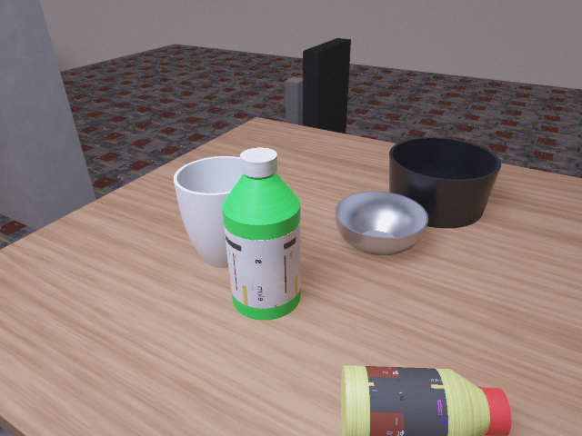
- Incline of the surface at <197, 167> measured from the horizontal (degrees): 89°
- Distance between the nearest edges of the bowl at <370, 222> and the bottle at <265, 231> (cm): 6.7cm
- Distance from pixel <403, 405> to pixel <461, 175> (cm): 40.8cm
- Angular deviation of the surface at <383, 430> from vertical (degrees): 24°
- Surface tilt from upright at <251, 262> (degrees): 0°
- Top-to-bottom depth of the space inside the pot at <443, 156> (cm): 6.6cm
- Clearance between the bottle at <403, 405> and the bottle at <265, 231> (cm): 9.7cm
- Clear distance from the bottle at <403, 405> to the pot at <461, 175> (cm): 24.3cm
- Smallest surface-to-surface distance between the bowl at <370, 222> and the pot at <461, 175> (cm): 1.3cm
